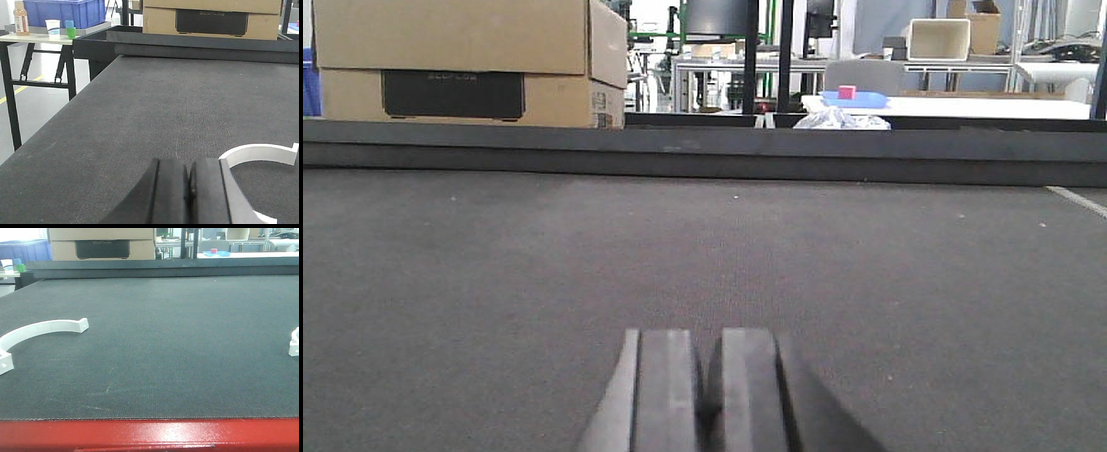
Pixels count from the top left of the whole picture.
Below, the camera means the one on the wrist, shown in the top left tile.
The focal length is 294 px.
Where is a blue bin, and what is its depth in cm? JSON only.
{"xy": [62, 10], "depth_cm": 148.9}
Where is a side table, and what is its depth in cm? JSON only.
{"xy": [29, 38], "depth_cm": 141.7}
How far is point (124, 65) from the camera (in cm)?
88.6
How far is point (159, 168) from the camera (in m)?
0.098
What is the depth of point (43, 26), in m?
1.510
